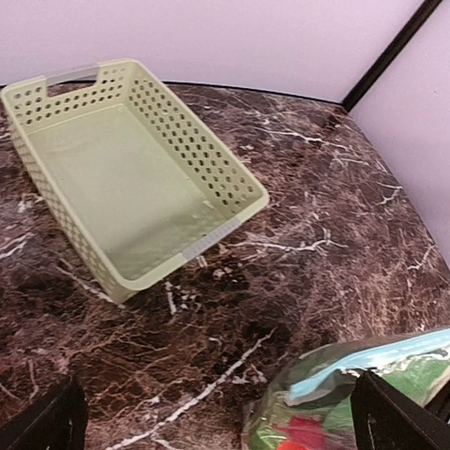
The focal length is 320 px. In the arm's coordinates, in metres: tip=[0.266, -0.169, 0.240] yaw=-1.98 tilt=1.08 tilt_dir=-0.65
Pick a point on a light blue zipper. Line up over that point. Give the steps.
Light blue zipper: pixel (382, 355)
Where the gripper would land: (123, 410)
Error right in the picture ≈ 0.108 m
Error up in the picture ≈ 0.018 m
Picture right, in the arm's axes = (cos(yaw), sin(yaw)) = (cos(-1.98), sin(-1.98)) = (-0.398, -0.917)
Picture up, in the arm's axes = (-sin(yaw), cos(yaw)) = (0.917, -0.398)
Move = error right × picture right + error up × picture up = 0.108 × (-0.398, -0.917) + 0.018 × (0.917, -0.398) = (-0.026, -0.106) m
Target = tip + move = (0.266, -0.169) + (-0.026, -0.106) = (0.240, -0.275) m
Length of the move = √((-0.026)² + (-0.106)²) = 0.109 m
Lined up before moving (within 0.02 m)? 0.109 ≥ 0.02, so no
